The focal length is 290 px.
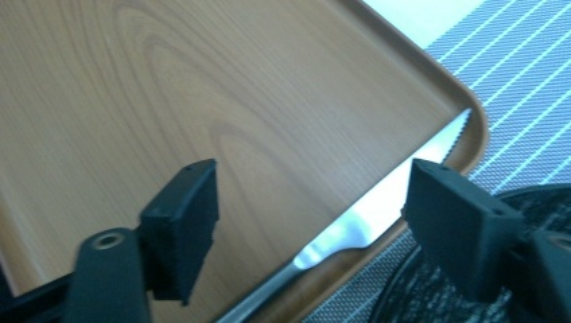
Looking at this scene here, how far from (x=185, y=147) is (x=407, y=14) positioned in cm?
17.2

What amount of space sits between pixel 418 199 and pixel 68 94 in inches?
9.20

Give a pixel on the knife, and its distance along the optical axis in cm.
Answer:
(377, 213), 15.8 cm

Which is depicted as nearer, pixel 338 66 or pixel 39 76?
pixel 338 66

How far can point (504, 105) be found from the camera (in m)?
0.173

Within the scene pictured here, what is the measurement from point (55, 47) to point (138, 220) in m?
0.154

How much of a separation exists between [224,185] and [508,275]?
13.9 centimetres

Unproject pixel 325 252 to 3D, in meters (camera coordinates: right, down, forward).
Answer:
(0.021, 0.048, 0.155)

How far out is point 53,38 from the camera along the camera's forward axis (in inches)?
8.71

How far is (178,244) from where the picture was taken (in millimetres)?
68

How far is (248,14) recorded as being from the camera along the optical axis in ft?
0.681

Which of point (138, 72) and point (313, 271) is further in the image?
point (138, 72)

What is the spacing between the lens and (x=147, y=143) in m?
0.188

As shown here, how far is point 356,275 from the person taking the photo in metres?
0.156

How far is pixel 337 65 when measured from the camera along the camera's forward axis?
0.188 metres

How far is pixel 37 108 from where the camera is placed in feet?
0.672

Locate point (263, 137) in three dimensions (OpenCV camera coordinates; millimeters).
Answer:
(-13, -14, 180)
